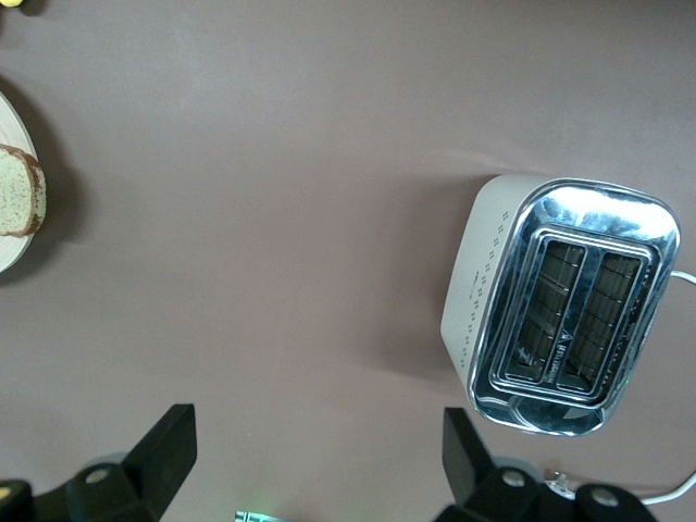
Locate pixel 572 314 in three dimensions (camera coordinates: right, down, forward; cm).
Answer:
(20.7, 4.8, 39.0)

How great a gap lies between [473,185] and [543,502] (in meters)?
0.479

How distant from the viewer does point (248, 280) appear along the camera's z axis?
577 mm

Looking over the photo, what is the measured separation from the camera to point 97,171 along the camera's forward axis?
54.9cm

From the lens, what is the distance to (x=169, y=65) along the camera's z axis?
1.692 feet

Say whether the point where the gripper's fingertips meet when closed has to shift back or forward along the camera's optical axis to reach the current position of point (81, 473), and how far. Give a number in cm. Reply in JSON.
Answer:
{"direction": "back", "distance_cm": 5.6}

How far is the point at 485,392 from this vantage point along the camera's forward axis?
41.3 centimetres

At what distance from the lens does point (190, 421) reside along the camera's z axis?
150 millimetres

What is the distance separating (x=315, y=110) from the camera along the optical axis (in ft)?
1.715

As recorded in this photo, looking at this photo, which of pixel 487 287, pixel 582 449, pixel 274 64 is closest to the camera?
pixel 487 287

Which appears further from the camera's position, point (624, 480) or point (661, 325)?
point (624, 480)

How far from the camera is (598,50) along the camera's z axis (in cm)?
49.7

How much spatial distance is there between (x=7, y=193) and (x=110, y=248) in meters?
0.128

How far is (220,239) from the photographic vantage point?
0.565m

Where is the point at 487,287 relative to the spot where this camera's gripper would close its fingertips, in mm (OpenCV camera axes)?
(142, -36, 238)

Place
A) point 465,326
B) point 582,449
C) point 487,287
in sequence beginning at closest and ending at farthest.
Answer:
point 487,287 → point 465,326 → point 582,449

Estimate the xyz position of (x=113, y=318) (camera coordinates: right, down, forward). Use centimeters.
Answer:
(-33.9, 7.9, 59.7)

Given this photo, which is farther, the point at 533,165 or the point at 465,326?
the point at 533,165

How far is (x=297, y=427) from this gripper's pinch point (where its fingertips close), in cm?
50.6

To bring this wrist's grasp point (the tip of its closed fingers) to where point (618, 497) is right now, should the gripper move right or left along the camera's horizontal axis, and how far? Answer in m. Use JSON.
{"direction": "right", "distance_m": 0.071}

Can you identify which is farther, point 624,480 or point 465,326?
point 624,480

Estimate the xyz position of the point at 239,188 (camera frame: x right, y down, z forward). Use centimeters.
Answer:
(-14.5, -9.7, 54.8)

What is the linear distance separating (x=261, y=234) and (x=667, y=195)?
527 mm

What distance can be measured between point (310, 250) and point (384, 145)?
0.548ft

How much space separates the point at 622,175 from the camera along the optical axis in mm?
529

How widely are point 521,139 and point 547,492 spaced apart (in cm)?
49.6

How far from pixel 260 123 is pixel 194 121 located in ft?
0.278
